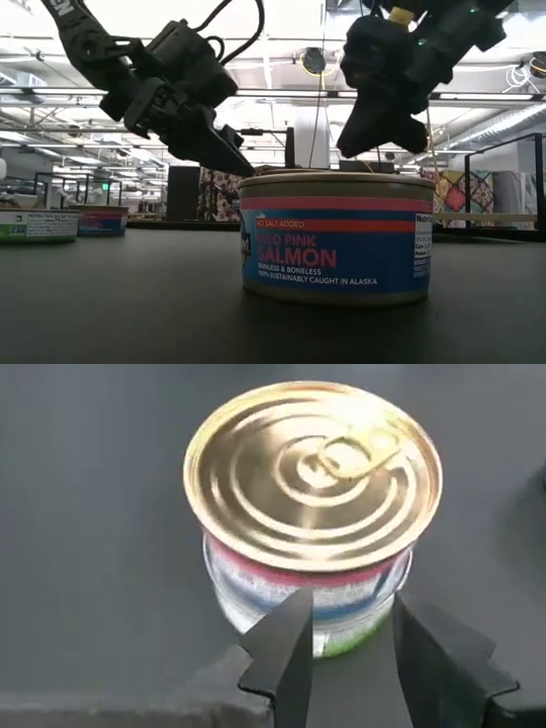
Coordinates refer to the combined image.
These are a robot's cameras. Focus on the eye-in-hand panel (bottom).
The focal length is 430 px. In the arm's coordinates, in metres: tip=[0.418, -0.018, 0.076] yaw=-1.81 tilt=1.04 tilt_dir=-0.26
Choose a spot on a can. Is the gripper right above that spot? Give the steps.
Can: pixel (313, 470)
Where the gripper would land: (334, 711)
Gap right in the picture ≈ -0.012 m
Gap up in the picture ≈ 0.058 m
Picture right, in the arm's axes = (cos(yaw), sin(yaw)) = (cos(-1.81), sin(-1.81)) = (-0.237, -0.972)
Picture up, in the arm's axes = (-sin(yaw), cos(yaw)) = (0.972, -0.237)
Move = gap right × picture right + gap up × picture up = -0.012 × (-0.237, -0.972) + 0.058 × (0.972, -0.237) = (0.059, -0.002) m
Goal = tip + move = (0.418, -0.018) + (0.059, -0.002) = (0.477, -0.020) m
Length of the move = √(0.059² + (-0.002)²) = 0.059 m
Lined up (within 0.02 m)? 0.059 ≥ 0.02, so no
